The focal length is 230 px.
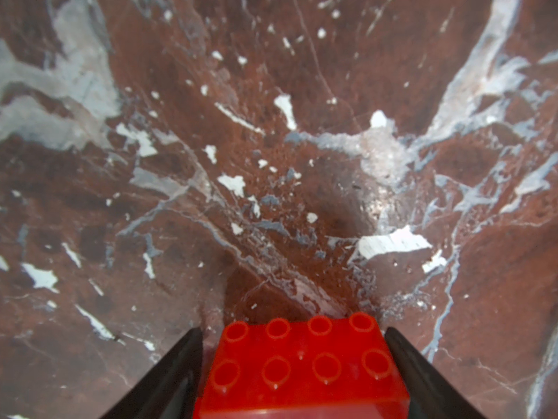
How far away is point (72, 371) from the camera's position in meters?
0.110

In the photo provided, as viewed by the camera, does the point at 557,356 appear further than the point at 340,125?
Yes

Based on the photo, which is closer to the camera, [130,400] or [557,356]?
[130,400]

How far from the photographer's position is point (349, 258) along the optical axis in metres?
0.089

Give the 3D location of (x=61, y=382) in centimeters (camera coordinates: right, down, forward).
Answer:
(-9.8, 7.3, 11.3)

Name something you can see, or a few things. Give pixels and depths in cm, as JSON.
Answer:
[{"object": "red lego", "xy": [299, 366], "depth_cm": 7.8}]

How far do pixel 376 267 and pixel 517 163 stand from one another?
0.058 metres

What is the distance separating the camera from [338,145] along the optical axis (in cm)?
7.5

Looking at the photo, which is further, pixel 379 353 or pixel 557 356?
pixel 557 356

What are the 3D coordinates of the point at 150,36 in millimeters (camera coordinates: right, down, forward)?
(-36, -45, 68)

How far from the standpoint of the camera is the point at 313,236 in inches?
3.39

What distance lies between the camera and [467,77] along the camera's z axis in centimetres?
6.8

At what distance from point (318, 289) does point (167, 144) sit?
2.87 inches

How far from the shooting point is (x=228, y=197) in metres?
0.082

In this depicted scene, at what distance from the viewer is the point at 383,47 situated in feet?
0.217

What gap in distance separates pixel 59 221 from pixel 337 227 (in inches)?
3.86

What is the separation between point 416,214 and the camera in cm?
8.2
